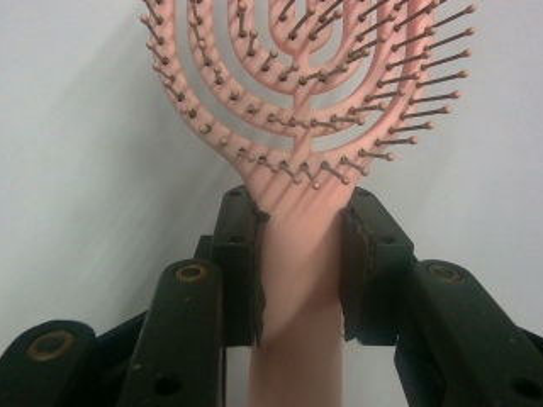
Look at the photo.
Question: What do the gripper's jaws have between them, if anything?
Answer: The jaws have the handle of a pink hairbrush between them.

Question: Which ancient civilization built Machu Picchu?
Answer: Machu Picchu was built by the Inca civilization.

Question: Is the point at (97, 316) out past 6 cm from the camera?
Answer: yes

Question: How far from the camera would you say the pink handle at (297, 255) is? Use centimeters.
Answer: 9.0 cm

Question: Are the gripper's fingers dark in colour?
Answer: Yes, the gripper's fingers are dark.

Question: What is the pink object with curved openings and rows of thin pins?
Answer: A hairbrush

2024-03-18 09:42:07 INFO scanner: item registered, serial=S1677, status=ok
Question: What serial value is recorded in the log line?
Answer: The serial value recorded is S1677.

